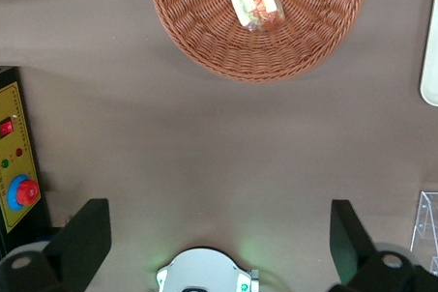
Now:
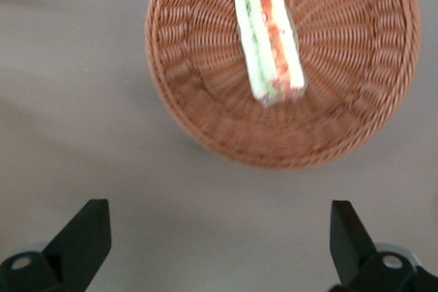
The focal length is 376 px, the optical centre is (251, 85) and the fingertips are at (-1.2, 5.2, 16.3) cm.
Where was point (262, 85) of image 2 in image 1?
[246, 16]
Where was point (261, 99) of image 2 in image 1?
[247, 26]
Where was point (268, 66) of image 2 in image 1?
[247, 0]
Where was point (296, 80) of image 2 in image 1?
[270, 7]
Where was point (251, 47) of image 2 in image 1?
out of view
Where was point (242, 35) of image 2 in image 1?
out of view
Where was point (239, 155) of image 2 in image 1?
[245, 75]
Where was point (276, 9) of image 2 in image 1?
out of view
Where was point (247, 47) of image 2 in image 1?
out of view
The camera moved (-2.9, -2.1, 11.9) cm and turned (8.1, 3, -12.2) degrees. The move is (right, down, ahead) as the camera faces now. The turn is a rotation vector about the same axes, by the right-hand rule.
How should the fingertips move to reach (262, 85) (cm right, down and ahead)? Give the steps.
Match in image 1: (246, 16)
Lens distortion: small
Without the rotation = (246, 16) rotated by (-8.1, -3, 12.2) degrees = (236, 68)
Shift in x = 236 - 262 = -26 px
Pixels from centre = 236 - 251 = -15 px
Depth = (focal length * move right - pixels from centre * move ahead) / shift = (376 * (-2.9) - (-15) * 11.9) / (-26) = (-1090.4 - (-178.5)) / (-26) = -911.9 / (-26) = 35.1 cm
Right of the camera = (x - centre x) * depth / focal length = (262 - 251) * 35.1 / 376 = 1.0 cm
Down from the camera = (y - centre y) * depth / focal length = (85 - 85) * 35.1 / 376 = 0.0 cm
From the fingertips = (right, down, depth) - fingertips = (1.0, 0.0, 35.1) - (-1.2, 5.2, 16.3) = (2.2, -5.2, 18.8) cm
Between the fingers? no
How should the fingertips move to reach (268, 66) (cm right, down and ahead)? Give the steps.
Match in image 1: (247, 0)
Lens distortion: small
Without the rotation = (247, 0) rotated by (-8.1, -3, 12.2) degrees = (240, 53)
Shift in x = 240 - 268 = -28 px
Pixels from centre = 240 - 251 = -11 px
Depth = (focal length * move right - pixels from centre * move ahead) / shift = (376 * (-2.9) - (-11) * 11.9) / (-28) = (-1090.4 - (-130.9)) / (-28) = -959.5 / (-28) = 34.3 cm
Right of the camera = (x - centre x) * depth / focal length = (268 - 251) * 34.3 / 376 = 1.6 cm
Down from the camera = (y - centre y) * depth / focal length = (66 - 85) * 34.3 / 376 = -1.7 cm
From the fingertips = (right, down, depth) - fingertips = (1.6, -1.7, 34.3) - (-1.2, 5.2, 16.3) = (2.8, -6.9, 18.0) cm
Between the fingers? no
